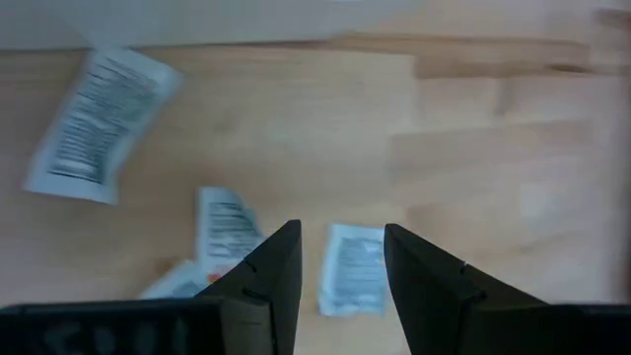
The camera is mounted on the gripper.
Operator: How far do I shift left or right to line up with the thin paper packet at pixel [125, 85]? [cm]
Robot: left: 8.2
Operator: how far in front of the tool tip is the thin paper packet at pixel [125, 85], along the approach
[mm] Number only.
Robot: 27
